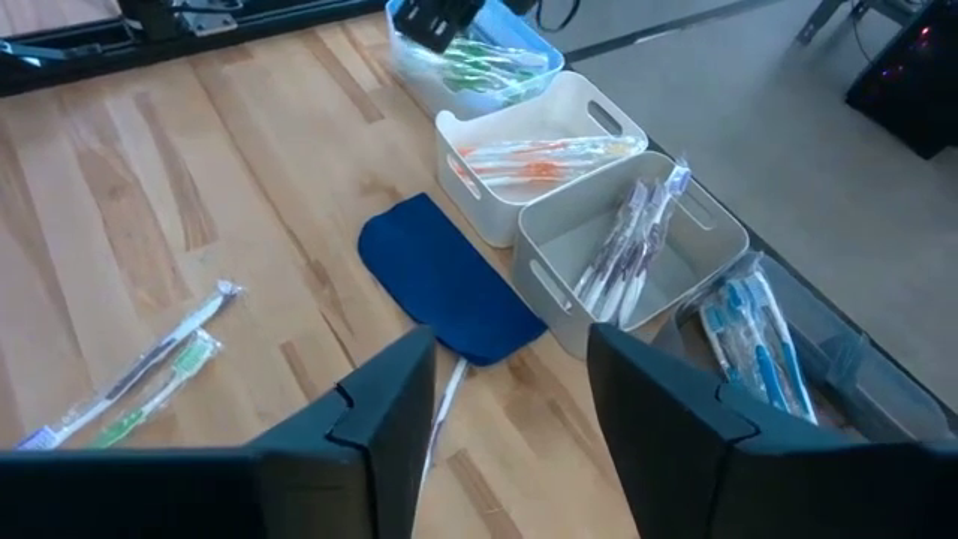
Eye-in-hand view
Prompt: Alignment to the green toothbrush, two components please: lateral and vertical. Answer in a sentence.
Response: In the plane at right angles to the fingers, the tool must move to align with the green toothbrush by 23.2 cm left and 14.4 cm down.

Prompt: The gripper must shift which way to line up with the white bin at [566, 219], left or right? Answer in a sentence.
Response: Aligning the TCP with the white bin at [566, 219] requires a shift to the right.

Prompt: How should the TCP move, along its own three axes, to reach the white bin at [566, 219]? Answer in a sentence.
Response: In the gripper's frame, the offset from the fingertips to the white bin at [566, 219] is 8.0 cm right, 7.4 cm down and 38.3 cm forward.

